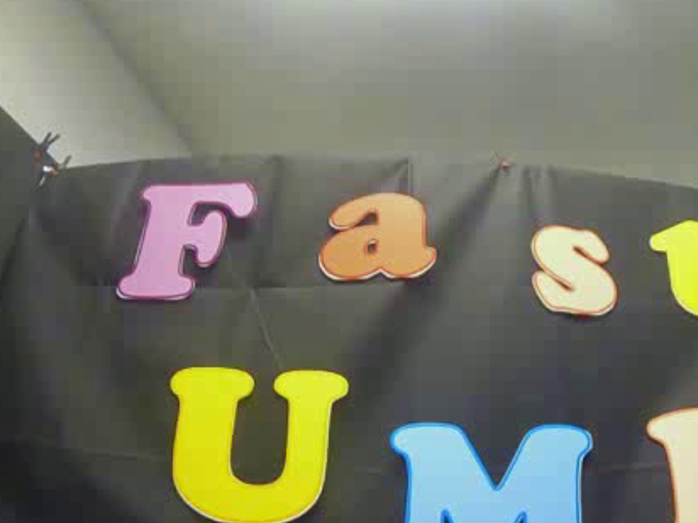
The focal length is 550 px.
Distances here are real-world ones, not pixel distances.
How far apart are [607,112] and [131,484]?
2591mm

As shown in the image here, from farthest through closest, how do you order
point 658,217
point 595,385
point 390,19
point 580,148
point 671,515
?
point 580,148, point 390,19, point 658,217, point 595,385, point 671,515

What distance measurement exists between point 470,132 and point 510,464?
7.326 ft

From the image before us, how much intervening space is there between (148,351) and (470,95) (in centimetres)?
210.2

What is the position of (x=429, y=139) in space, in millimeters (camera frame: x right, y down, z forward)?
(393, -738, 2810)

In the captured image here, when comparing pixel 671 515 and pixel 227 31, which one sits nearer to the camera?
pixel 671 515

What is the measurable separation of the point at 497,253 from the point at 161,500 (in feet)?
2.785

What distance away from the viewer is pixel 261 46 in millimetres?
2484

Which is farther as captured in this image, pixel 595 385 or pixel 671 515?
pixel 595 385

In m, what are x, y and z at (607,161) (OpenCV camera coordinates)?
(1.300, -0.668, 2.662)

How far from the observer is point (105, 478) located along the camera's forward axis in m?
0.885

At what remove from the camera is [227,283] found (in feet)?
3.711

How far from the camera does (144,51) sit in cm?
252.3

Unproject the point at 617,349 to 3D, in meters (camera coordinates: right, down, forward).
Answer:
(0.507, 0.170, 0.955)

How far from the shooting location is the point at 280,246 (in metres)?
1.180

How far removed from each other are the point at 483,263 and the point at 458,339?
20.5 centimetres

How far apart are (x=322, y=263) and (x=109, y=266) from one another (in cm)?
47.9

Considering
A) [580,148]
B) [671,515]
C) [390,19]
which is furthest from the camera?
[580,148]

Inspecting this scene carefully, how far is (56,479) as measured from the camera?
2.899ft

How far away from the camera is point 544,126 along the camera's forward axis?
2.587 metres

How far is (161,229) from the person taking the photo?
1.221m

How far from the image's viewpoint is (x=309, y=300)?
3.573ft

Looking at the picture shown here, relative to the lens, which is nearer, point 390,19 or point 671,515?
point 671,515
